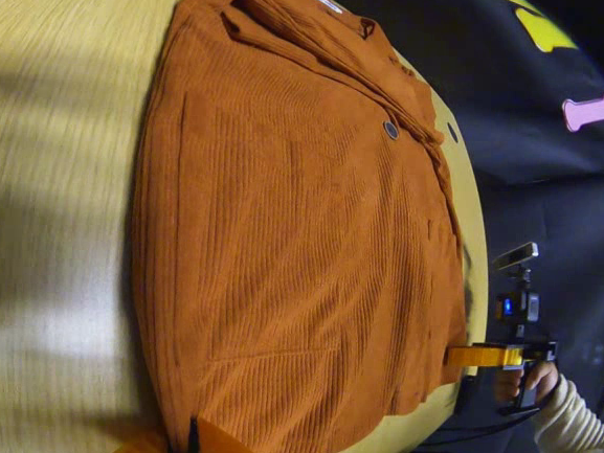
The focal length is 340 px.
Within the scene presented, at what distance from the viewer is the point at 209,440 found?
100 mm

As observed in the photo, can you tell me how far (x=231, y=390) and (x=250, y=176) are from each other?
0.432 ft

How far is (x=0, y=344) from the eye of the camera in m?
0.076

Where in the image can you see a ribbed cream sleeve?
(573, 420)

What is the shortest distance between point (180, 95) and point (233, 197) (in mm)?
67

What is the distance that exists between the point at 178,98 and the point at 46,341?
14.3 centimetres

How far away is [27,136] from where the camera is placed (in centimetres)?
9.8

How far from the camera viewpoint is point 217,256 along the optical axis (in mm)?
156

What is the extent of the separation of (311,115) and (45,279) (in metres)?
0.216

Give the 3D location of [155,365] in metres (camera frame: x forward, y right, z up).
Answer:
(0.113, -0.057, -0.063)

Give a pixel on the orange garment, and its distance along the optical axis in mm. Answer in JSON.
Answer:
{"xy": [294, 252], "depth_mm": 200}

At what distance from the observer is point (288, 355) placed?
18.3cm

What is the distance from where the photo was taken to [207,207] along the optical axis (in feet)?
0.510

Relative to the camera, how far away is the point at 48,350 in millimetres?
90

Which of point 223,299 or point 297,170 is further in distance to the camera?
point 297,170

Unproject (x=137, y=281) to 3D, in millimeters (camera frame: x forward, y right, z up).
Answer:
(121, -66, -24)

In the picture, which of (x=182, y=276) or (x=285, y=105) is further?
(x=285, y=105)

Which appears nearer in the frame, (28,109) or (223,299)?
(28,109)

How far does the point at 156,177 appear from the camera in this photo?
13.4 centimetres
